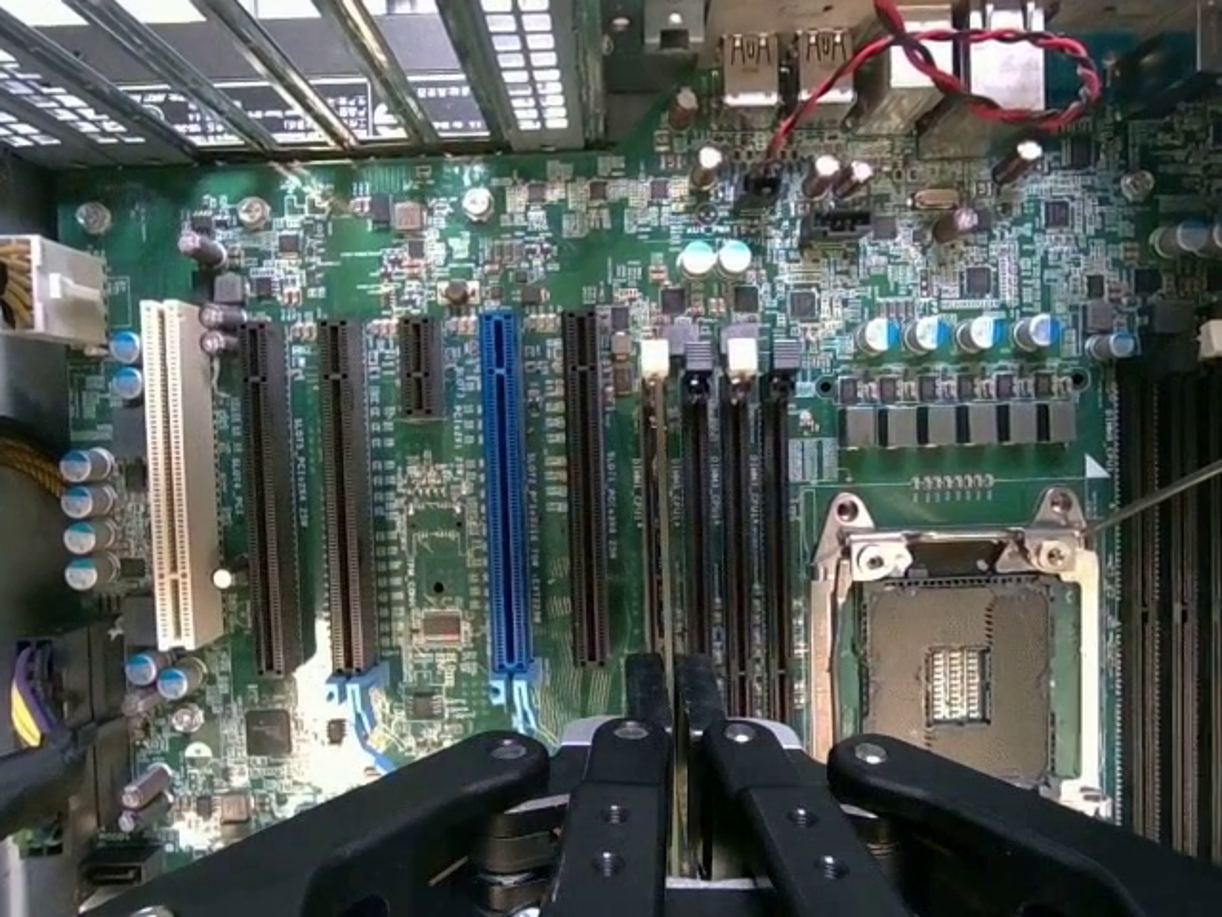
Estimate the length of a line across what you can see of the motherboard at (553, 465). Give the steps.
Actual size ≈ 26.6 cm
Edge pixels: (109, 488), (1116, 438)
Size in the image = sqrt((1116 - 109)^2 + (488 - 438)^2) = 1008 px
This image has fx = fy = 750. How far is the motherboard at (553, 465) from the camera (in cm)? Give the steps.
Distance = focal length * actual size / size in the image = 750 * 26.6 / 1008 = 19.8 cm
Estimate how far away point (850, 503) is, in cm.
19.7
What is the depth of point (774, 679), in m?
0.196
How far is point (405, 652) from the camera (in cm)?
20.0
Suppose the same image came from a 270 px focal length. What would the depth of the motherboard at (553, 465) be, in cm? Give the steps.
Distance = focal length * actual size / size in the image = 270 * 26.6 / 1008 = 7.1 cm
